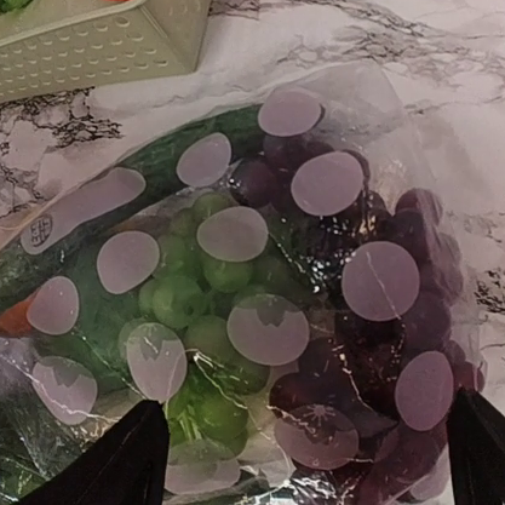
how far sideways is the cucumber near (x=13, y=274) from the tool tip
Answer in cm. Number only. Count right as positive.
-13.4
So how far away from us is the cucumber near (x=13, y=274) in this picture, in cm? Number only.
16.0
